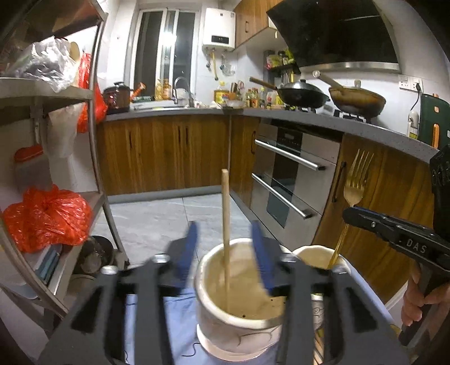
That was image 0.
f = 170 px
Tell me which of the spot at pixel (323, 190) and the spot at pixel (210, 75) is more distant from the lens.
The spot at pixel (210, 75) is farther.
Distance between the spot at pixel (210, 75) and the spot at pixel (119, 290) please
It comes to 200.2 cm.
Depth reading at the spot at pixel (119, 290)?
Estimated at 6.1 cm.
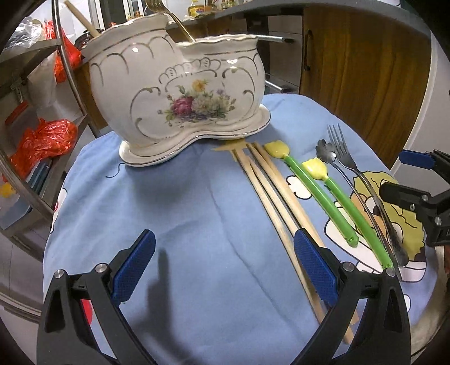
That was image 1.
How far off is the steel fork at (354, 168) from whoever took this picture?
It's 15.0 cm away.
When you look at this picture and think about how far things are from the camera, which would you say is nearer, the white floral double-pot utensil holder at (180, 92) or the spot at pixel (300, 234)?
the spot at pixel (300, 234)
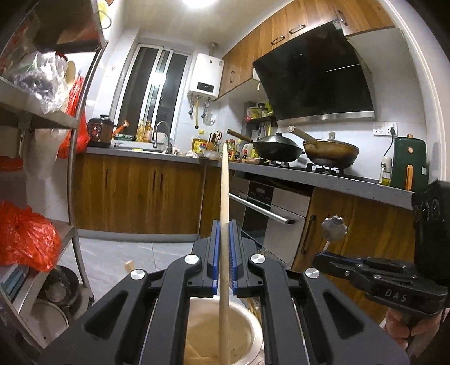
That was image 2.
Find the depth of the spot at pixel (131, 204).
I'd say 124.9 cm.
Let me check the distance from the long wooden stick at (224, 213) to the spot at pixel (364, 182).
Around 43.4 cm.
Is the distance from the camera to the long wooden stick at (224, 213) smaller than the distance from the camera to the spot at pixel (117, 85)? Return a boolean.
True
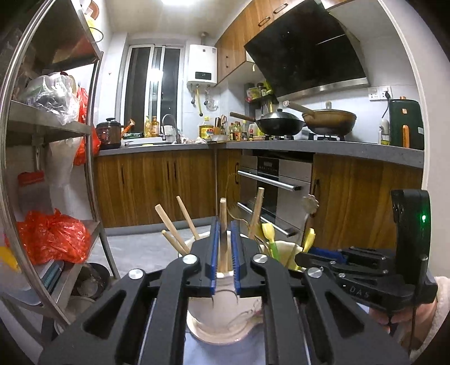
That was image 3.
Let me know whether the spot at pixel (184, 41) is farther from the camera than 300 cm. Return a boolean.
False
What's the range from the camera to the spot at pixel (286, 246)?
22.9 cm from the camera.
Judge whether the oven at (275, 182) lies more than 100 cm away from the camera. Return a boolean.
False
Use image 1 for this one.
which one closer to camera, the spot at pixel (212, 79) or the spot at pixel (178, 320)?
It's the spot at pixel (178, 320).
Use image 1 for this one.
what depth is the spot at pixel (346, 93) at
I'd estimate 33.7 cm.
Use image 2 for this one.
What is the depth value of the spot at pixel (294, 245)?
Close to 58.3 cm.
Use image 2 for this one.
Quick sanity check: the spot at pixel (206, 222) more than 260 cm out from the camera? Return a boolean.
False
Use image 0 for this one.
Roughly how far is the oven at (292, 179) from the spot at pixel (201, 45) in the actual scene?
~172.2 cm
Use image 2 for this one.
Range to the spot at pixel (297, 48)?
Somewhere near 79.1 cm.
